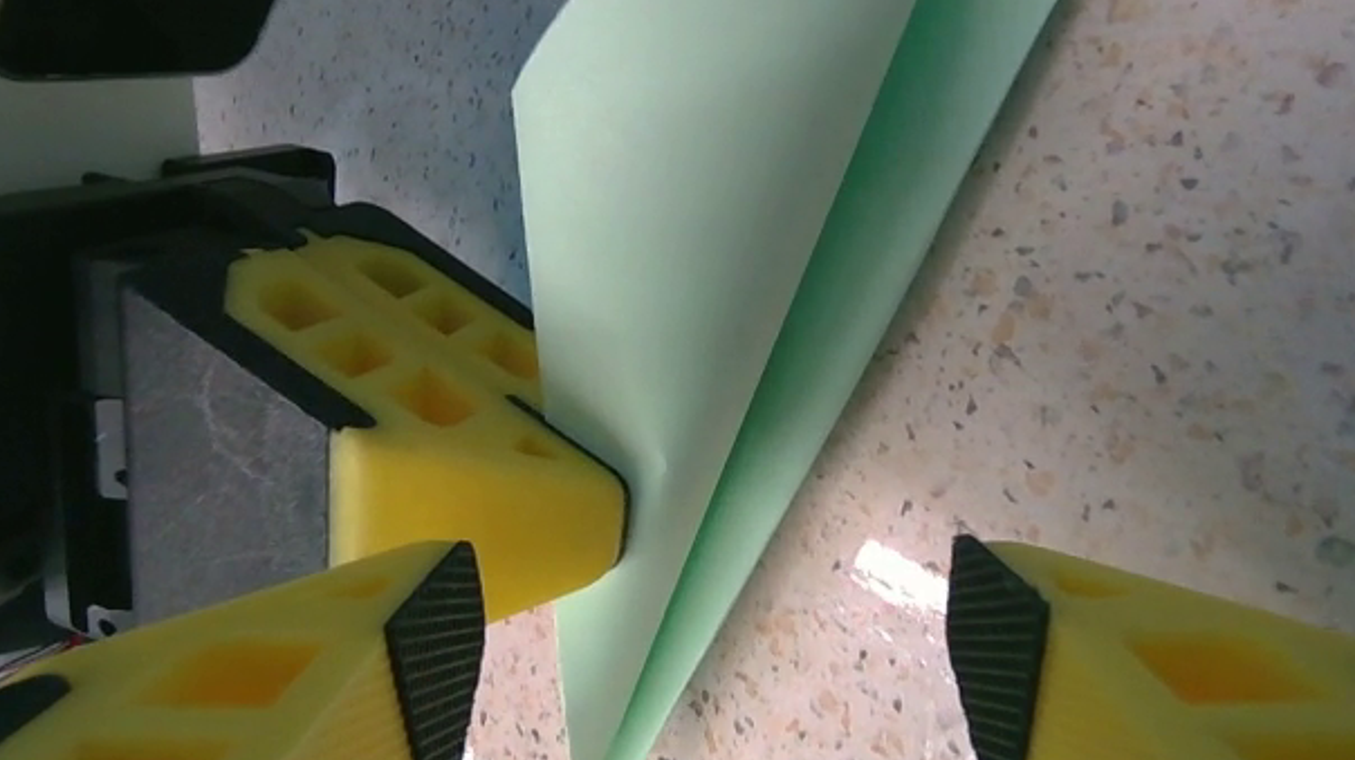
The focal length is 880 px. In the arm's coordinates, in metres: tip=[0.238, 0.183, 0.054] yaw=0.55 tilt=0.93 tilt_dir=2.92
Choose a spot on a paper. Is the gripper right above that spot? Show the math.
Paper: at (696, 95)
Where the gripper would land: (946, 527)
Offset right in the picture ≈ 0.000 m
Offset up in the picture ≈ 0.053 m
Picture right, in the arm's axes = (cos(yaw), sin(yaw)) = (cos(0.55), sin(0.55)) = (0.853, 0.523)
Picture up, in the arm's axes = (-sin(yaw), cos(yaw)) = (-0.523, 0.853)
Move = offset right · picture right + offset up · picture up = 0.000 · (0.853, 0.523) + 0.053 · (-0.523, 0.853) = (-0.028, 0.045) m
Goal = tip + move = (0.238, 0.183) + (-0.028, 0.045) = (0.210, 0.228) m
Length of the move = √((-0.028)² + 0.045²) = 0.053 m
Lined up (within 0.02 m)? 0.053 ≥ 0.02, so no
